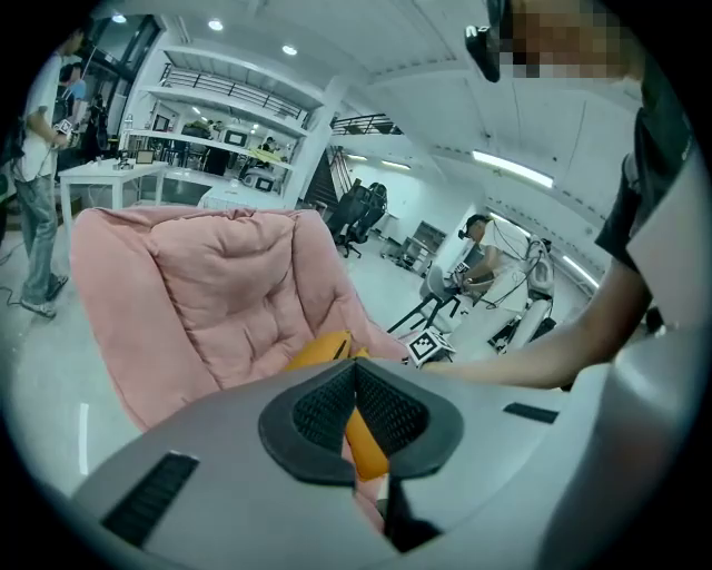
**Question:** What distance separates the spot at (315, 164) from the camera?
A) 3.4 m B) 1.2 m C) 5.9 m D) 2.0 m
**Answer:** A

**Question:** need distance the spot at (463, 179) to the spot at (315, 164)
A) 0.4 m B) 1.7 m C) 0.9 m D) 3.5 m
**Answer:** D

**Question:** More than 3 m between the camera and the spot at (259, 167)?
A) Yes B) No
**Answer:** B

